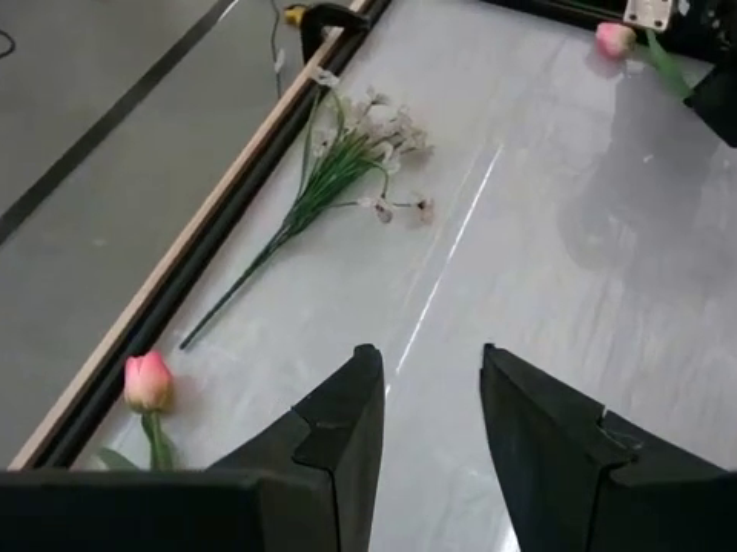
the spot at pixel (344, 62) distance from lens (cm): 57.4
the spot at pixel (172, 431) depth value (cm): 38.3
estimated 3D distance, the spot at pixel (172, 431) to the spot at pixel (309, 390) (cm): 10.7
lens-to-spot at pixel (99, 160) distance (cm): 165.1
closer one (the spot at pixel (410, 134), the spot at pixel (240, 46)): spot at pixel (410, 134)
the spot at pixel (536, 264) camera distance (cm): 44.4
